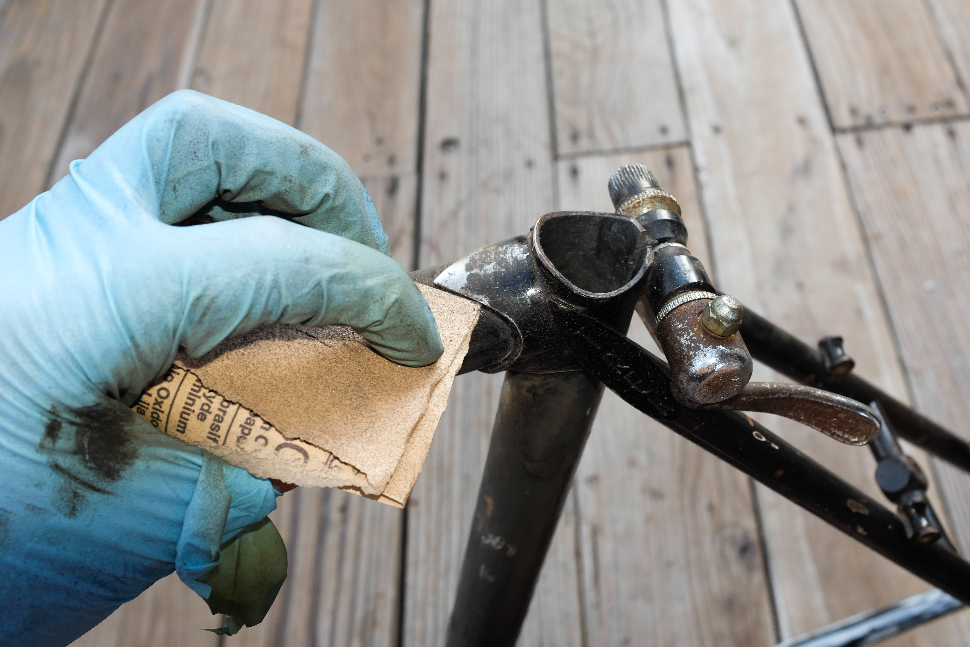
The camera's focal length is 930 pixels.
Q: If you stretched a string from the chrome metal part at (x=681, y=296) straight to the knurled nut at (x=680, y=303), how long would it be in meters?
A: 0.003
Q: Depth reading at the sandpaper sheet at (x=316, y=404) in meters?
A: 0.259
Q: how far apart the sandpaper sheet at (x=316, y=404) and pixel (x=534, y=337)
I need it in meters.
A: 0.065
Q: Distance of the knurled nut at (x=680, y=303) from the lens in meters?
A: 0.264
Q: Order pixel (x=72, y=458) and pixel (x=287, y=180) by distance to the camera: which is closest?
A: pixel (x=72, y=458)
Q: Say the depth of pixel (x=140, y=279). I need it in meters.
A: 0.242
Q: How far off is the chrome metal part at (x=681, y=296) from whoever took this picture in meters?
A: 0.266
